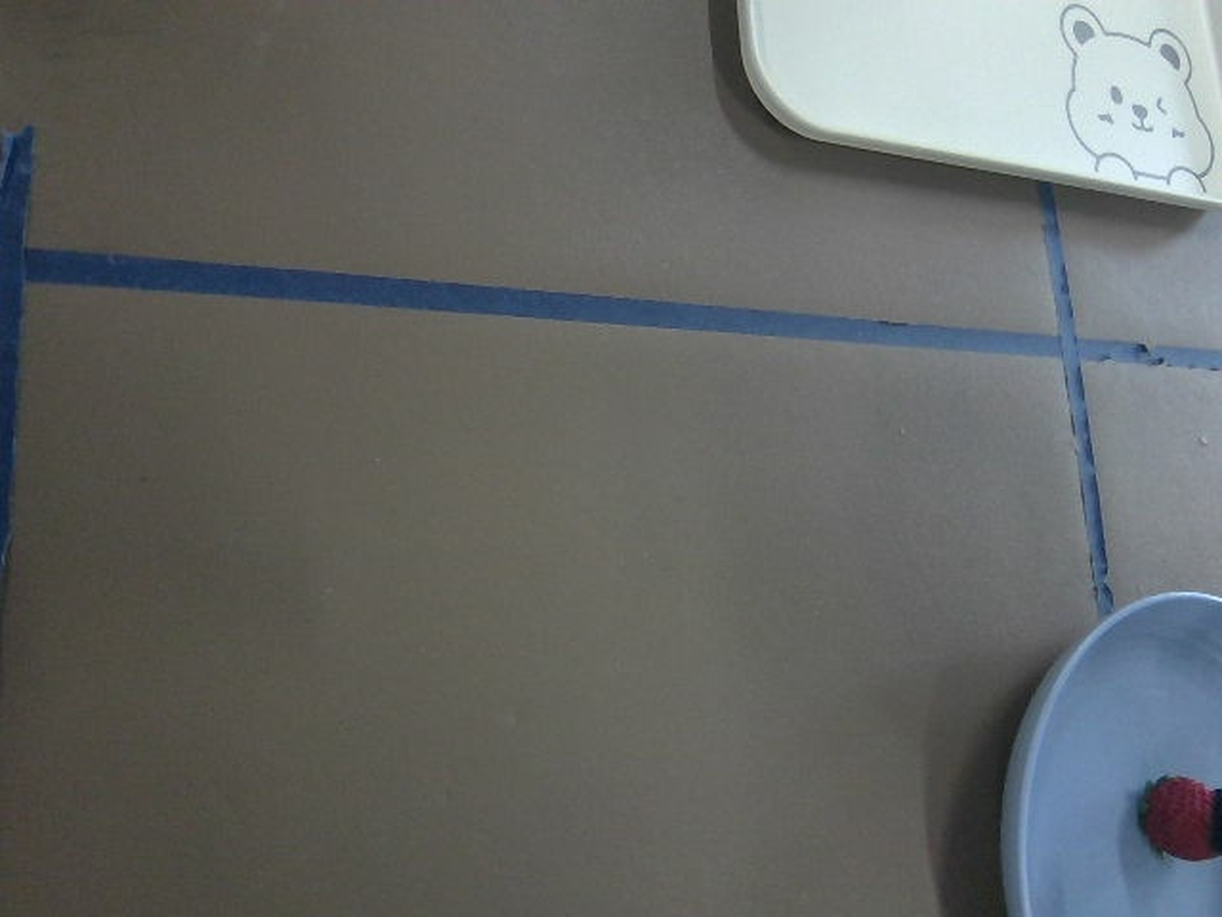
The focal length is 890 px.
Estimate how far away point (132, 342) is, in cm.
25.2
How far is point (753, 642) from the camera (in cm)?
31.0
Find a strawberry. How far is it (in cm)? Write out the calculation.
Pixel: (1180, 810)
Edge pixels: (1179, 778), (1179, 858)
Size in the image = 858 − 778 = 80 px
Real size ≈ 3.1 cm
Depth = focal length × real size / size in the image = 890 × 3.1 / 80 = 34.5 cm
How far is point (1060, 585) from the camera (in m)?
0.368
